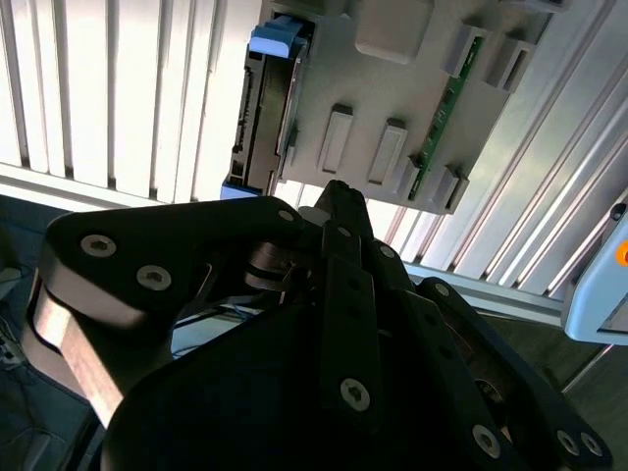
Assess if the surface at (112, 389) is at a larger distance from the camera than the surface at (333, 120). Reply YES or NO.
NO.
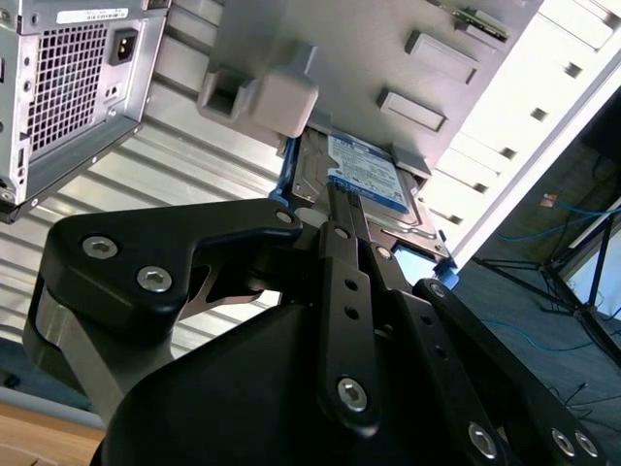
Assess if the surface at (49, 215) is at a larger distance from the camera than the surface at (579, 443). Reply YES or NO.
YES.
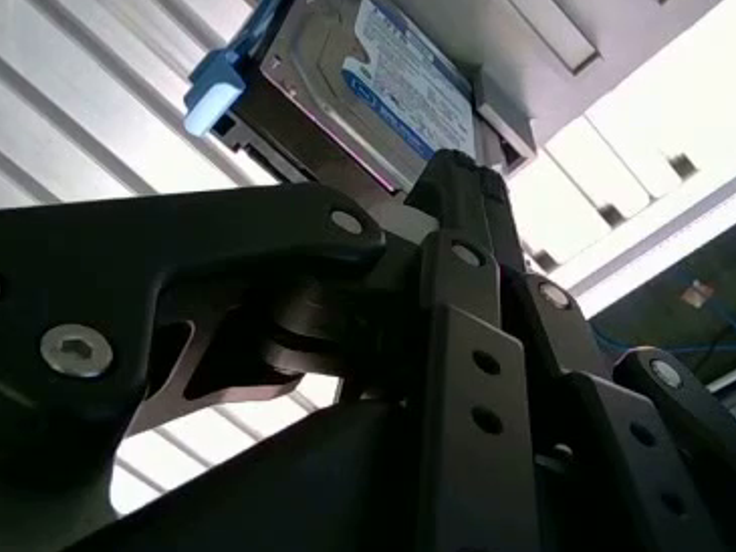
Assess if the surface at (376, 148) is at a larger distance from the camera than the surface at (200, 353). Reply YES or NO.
YES.
